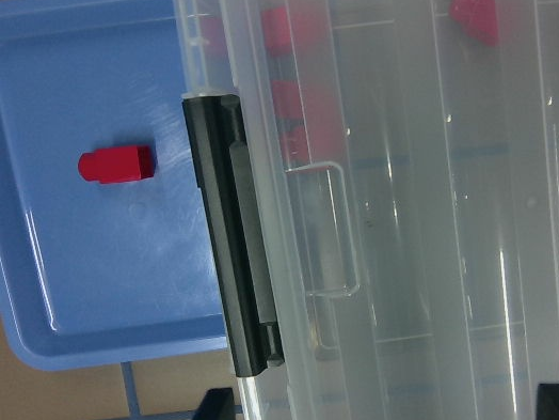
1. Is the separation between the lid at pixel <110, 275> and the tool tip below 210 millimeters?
No.
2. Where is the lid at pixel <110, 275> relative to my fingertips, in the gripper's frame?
242 millimeters to the left, then 33 millimeters down, then 317 millimeters forward.
